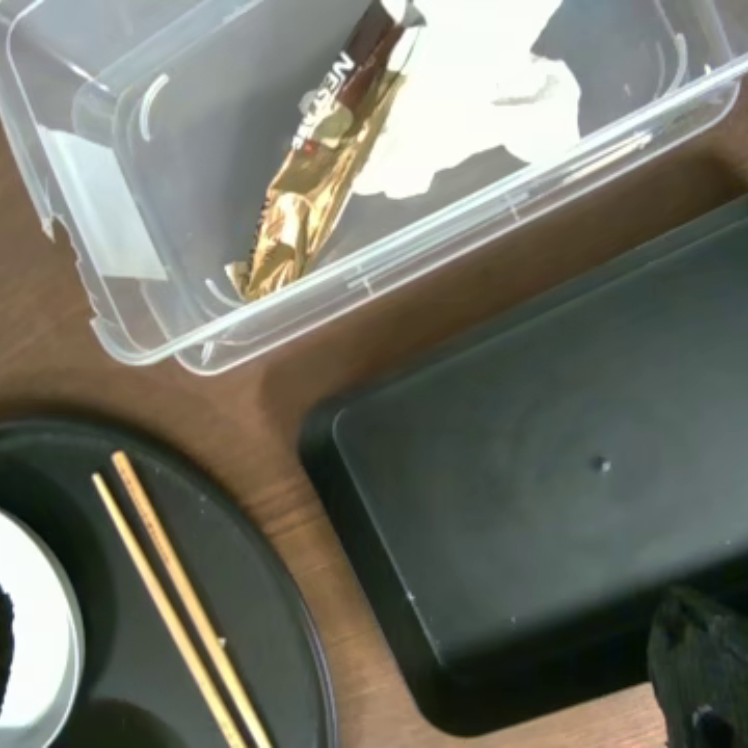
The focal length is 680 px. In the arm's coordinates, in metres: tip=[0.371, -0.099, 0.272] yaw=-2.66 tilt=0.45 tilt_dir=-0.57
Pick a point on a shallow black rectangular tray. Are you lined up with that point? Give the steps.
Shallow black rectangular tray: pixel (690, 426)
Going straight down, the gripper lands at: (449, 418)
Error right in the image ≈ 0.119 m
Error up in the image ≈ 0.000 m
Image right, in the arm's axes = (cos(yaw), sin(yaw)) = (cos(-2.66), sin(-2.66)) = (-0.886, -0.463)
Image up, in the arm's axes = (-sin(yaw), cos(yaw)) = (0.463, -0.886)
Move = error right × image right + error up × image up = 0.119 × (-0.886, -0.463) + 0.000 × (0.463, -0.886) = (-0.105, -0.055) m
New position = tip + move = (0.371, -0.099) + (-0.105, -0.055) = (0.266, -0.154) m
Length of the move = √((-0.105)² + (-0.055)²) = 0.119 m
Lined up (within 0.02 m)? 0.119 ≥ 0.02, so no
